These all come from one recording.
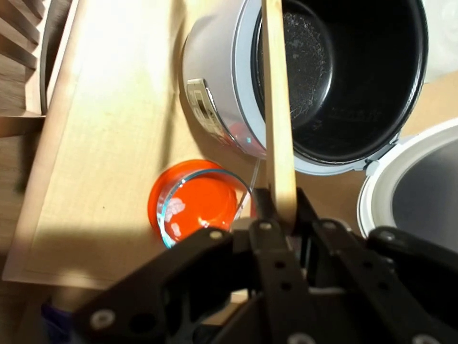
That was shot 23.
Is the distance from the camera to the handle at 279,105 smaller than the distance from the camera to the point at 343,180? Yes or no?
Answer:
yes
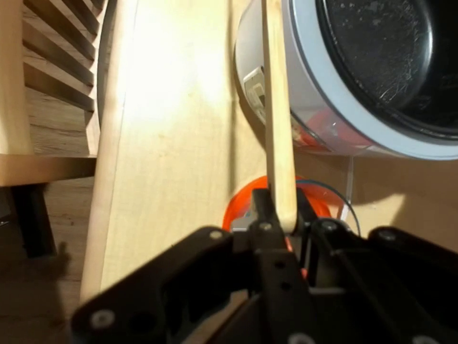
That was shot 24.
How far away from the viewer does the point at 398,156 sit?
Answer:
30.1 cm or so.
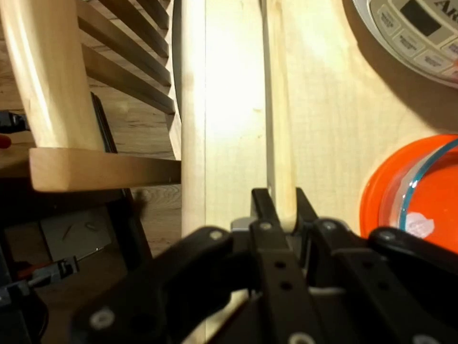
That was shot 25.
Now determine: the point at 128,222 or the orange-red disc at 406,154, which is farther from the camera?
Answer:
The point at 128,222, I'd say.
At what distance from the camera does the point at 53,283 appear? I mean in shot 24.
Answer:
It's about 127.1 cm away.
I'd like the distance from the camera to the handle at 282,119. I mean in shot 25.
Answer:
It's roughly 16.7 cm from the lens.
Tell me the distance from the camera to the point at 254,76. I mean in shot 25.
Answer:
It's 35.7 cm away.
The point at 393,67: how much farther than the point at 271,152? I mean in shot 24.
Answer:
27.2 cm, approximately.
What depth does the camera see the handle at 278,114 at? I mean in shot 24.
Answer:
Roughly 16.8 cm.
